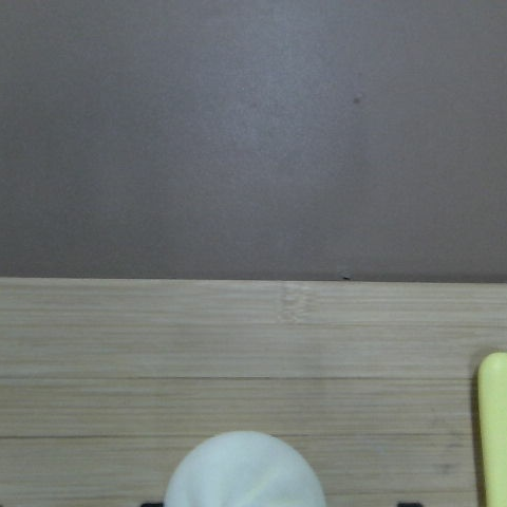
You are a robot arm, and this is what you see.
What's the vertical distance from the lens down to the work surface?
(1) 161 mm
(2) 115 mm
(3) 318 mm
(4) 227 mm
(4)
